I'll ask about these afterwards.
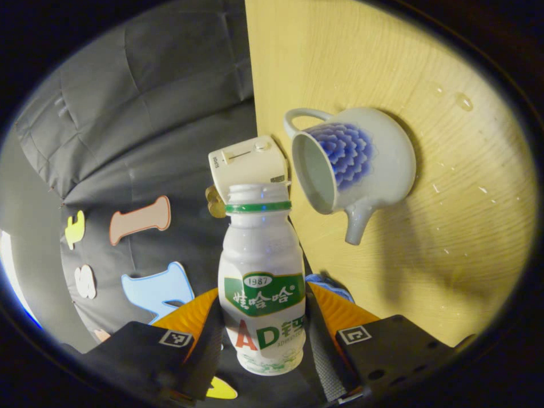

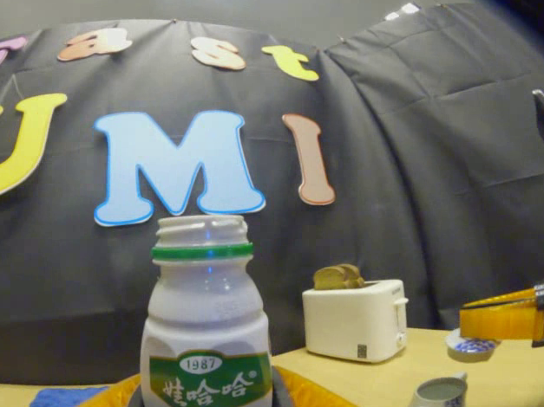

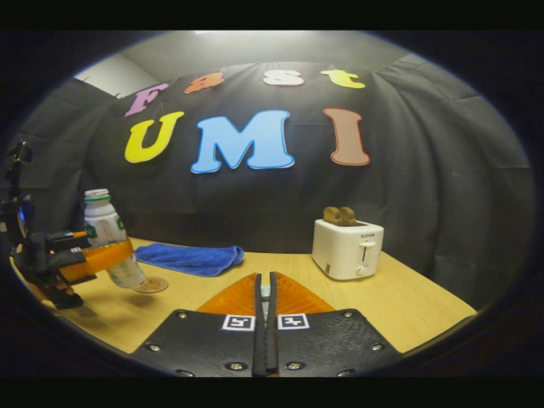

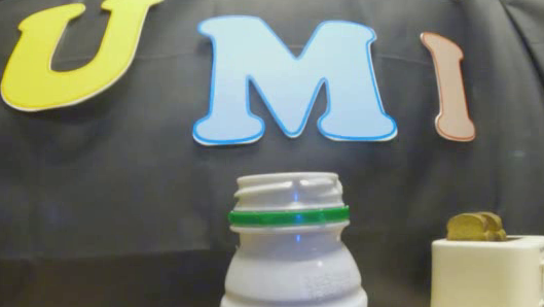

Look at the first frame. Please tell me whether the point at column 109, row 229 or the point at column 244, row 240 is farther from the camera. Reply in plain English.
The point at column 109, row 229.
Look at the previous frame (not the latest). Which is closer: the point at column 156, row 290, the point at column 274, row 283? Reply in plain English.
The point at column 274, row 283 is in front.
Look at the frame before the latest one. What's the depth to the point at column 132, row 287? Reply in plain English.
Its depth is about 16.1 cm.
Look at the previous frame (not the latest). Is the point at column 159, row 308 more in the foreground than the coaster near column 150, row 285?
Yes.
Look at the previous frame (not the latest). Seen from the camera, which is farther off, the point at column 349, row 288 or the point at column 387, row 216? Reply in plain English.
It's the point at column 387, row 216.
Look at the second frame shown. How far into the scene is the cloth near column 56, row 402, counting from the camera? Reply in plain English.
The cloth near column 56, row 402 sits about 22.4 cm away.
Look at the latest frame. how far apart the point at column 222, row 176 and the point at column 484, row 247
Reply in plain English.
Looks like 46.3 cm.
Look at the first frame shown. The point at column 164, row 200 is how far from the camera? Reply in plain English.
Looks like 64.3 cm.
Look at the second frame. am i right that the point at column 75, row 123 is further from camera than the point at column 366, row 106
No.
